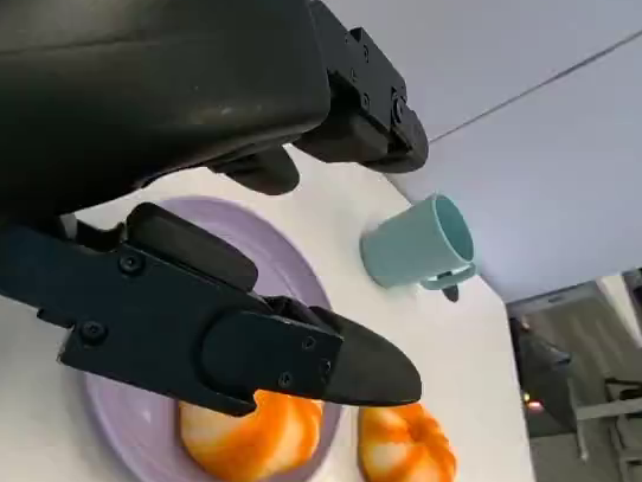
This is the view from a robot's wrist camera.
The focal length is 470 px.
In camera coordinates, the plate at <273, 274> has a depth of 37.3 centimetres.
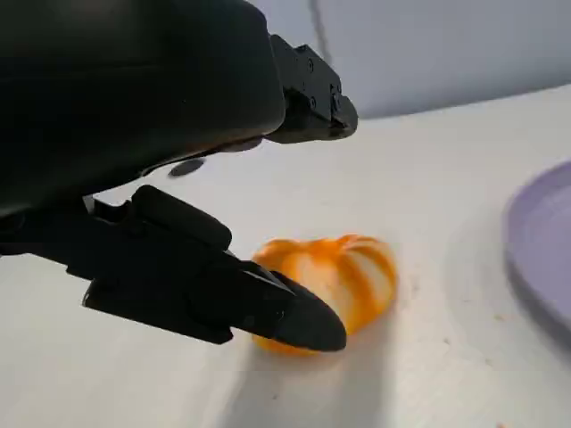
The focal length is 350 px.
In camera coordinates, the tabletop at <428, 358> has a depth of 19.8 centimetres.
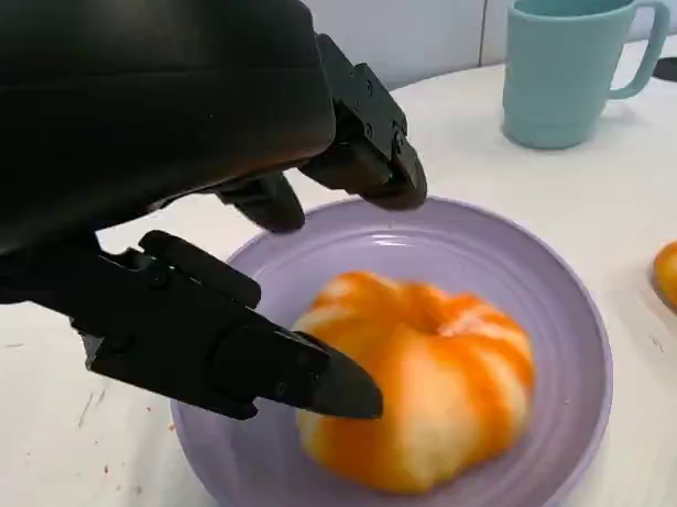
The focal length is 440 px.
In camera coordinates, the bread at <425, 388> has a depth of 14.8 centimetres.
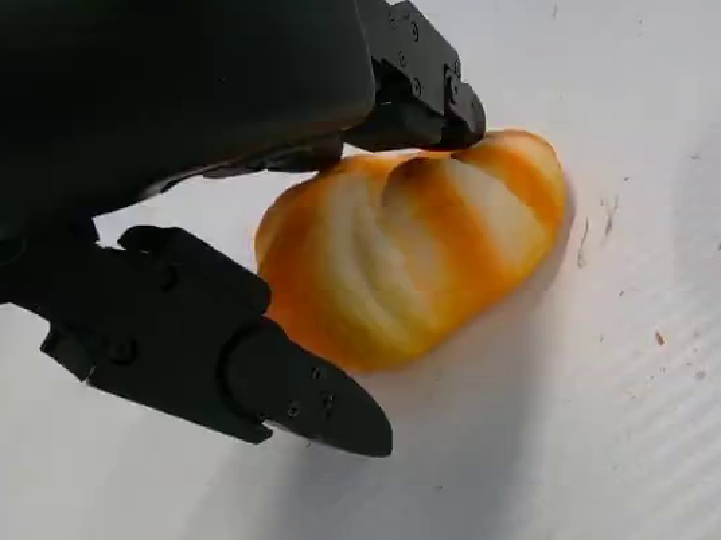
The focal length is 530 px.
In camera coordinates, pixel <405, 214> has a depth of 14.9 centimetres.
